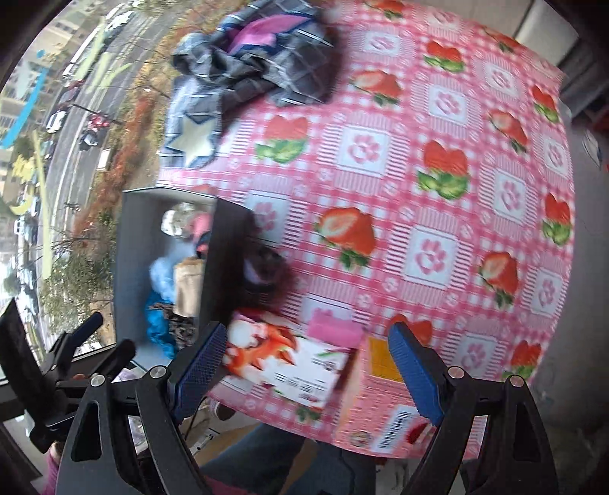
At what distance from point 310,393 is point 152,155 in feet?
7.033

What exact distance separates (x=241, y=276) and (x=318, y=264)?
4.07 inches

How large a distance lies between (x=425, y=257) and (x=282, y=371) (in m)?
0.233

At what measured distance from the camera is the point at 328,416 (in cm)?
30.6

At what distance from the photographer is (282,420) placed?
1.000 ft

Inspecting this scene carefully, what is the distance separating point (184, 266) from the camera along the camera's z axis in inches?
10.95

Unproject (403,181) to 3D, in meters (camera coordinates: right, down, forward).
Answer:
(0.130, -0.106, 0.285)

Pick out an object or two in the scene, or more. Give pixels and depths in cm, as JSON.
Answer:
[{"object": "strawberry-print tissue pack", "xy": [289, 362], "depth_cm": 26.0}, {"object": "pink carton", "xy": [381, 411], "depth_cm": 15.6}]

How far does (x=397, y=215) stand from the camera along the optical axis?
28.9cm

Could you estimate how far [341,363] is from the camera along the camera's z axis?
25.1 cm

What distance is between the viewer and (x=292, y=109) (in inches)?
12.41

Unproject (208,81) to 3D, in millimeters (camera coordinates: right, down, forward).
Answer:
(-167, -303, 286)

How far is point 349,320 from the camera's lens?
1.006 feet

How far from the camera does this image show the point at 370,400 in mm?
159

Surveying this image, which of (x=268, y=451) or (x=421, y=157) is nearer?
(x=421, y=157)

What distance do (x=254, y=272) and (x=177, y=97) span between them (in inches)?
15.75

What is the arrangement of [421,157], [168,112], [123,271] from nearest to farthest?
1. [421,157]
2. [123,271]
3. [168,112]
